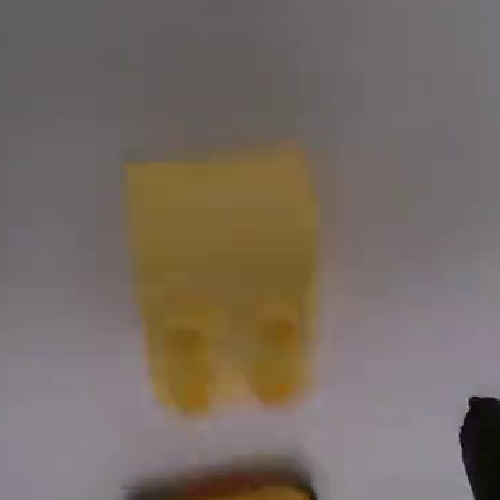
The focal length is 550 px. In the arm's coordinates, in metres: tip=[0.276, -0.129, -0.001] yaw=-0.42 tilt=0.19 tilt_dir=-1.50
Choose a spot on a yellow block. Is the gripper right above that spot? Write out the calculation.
Yellow block: at (222, 270)
Spot straight below the gripper: (188, 308)
Offset right in the image: about 0.006 m
Offset up in the image: about 0.017 m
Image right, in the arm's axes = (cos(yaw), sin(yaw)) = (cos(-0.42), sin(-0.42)) = (0.913, -0.408)
Image up, in the arm's axes = (-sin(yaw), cos(yaw)) = (0.408, 0.913)
Move = offset right * image right + offset up * image up = 0.006 * (0.913, -0.408) + 0.017 * (0.408, 0.913) = (0.012, 0.013) m
Goal = tip + move = (0.276, -0.129) + (0.012, 0.013) = (0.288, -0.116) m
Distance to move = sqrt(0.012^2 + 0.013^2) = 0.018 m
Lined up (within 0.02 m)? 0.018 < 0.02, so yes
